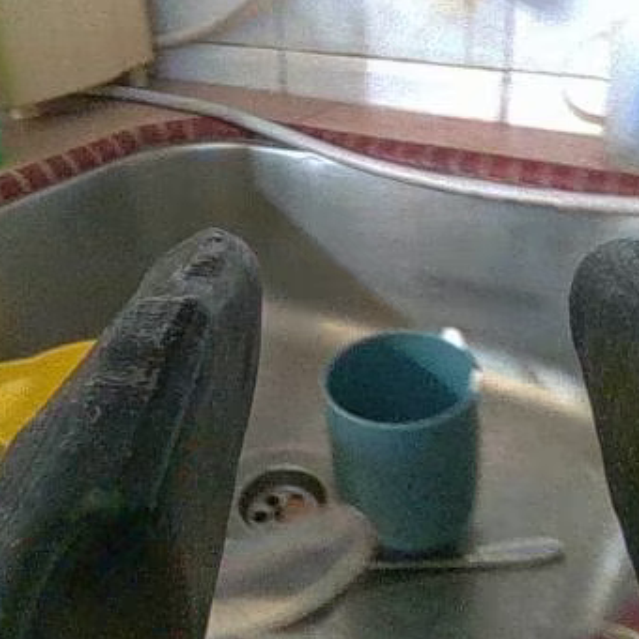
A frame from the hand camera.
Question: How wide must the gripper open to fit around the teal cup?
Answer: Something like 71 mm.

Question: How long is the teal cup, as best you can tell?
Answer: My estimate is 115 mm.

